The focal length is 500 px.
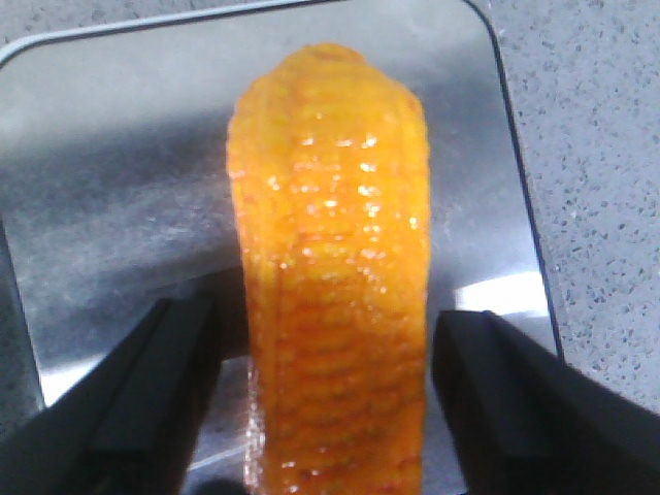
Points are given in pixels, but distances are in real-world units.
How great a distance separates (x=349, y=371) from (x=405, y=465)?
2.4cm

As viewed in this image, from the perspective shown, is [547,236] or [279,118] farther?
[547,236]

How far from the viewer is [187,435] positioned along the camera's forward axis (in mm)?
91

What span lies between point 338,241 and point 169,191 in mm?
54

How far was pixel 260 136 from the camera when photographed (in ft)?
0.324

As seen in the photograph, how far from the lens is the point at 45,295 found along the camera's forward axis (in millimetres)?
123

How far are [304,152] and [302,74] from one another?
1.7 cm

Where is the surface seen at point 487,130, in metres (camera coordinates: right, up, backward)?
(0.043, 0.026, -0.140)

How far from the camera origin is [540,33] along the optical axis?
0.184m

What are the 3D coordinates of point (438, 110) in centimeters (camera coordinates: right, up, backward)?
(3.0, 3.1, -13.9)

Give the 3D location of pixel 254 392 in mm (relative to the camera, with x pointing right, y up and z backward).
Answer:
(-15, -34, -103)

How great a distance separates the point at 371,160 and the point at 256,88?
0.029 meters

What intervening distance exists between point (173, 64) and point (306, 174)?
59 millimetres

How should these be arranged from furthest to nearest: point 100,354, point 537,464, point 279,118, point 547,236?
1. point 547,236
2. point 100,354
3. point 279,118
4. point 537,464

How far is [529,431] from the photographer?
0.078 m

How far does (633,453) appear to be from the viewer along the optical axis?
6.3 cm

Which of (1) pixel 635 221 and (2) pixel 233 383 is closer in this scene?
(2) pixel 233 383

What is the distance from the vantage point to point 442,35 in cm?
14.2

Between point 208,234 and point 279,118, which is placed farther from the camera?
point 208,234

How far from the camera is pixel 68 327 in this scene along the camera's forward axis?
0.124 metres

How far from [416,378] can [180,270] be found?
64 millimetres

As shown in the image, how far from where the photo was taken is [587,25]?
186 mm

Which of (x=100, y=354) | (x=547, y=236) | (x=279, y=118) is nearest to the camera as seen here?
(x=279, y=118)
